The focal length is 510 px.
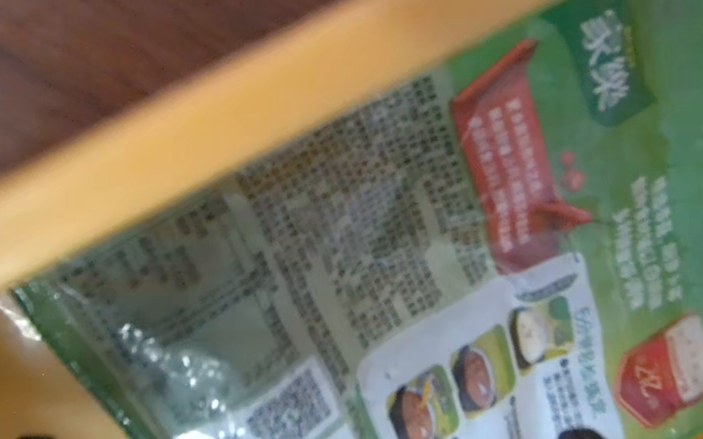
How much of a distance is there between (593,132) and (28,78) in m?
0.113

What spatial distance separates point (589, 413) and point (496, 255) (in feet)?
0.165

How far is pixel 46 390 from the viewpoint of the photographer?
0.335ft

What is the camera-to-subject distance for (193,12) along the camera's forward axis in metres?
0.087

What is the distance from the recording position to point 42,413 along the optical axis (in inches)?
4.07

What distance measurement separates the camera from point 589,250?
0.410ft

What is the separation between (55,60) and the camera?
0.267 ft

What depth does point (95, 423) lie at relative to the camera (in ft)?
0.356

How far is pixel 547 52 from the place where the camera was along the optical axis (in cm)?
10.4

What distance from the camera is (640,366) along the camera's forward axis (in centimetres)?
14.0

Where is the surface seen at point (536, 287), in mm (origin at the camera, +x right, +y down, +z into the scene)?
(41, 13, 124)

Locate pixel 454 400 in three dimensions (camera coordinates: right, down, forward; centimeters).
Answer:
(2.2, 3.7, 12.3)

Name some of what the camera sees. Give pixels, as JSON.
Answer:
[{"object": "green printed foil sachet", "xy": [407, 251]}]
